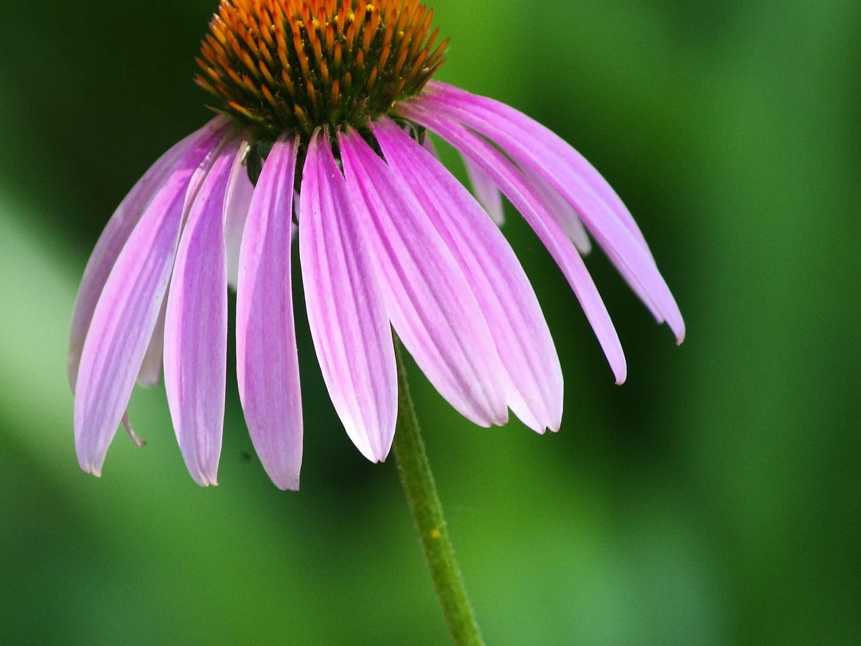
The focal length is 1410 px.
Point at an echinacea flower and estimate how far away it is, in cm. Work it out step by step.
Pixel: (349, 225)
Edge pixels: (73, 324), (584, 159)
Apparent size = sqrt((584 - 73)^2 + (324 - 159)^2) = 537 px
True size: about 6.4 cm
Distance from the camera = focal length * true size / apparent size = 1410 * 6.4 / 537 = 16.8 cm
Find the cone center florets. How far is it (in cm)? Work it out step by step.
Pixel: (318, 47)
Edge pixels: (201, 65), (438, 30)
Apparent size = sqrt((438 - 201)^2 + (65 - 30)^2) = 240 px
True size: about 3.2 cm
Distance from the camera = focal length * true size / apparent size = 1410 * 3.2 / 240 = 18.8 cm
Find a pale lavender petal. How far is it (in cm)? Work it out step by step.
Pixel: (270, 323)
Edge pixels: (273, 147), (276, 484)
Apparent size = sqrt((276 - 273)^2 + (484 - 147)^2) = 337 px
True size: about 3.7 cm
Distance from the camera = focal length * true size / apparent size = 1410 * 3.7 / 337 = 15.5 cm
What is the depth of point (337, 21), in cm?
18.7
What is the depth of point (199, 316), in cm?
16.3
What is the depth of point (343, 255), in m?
0.16
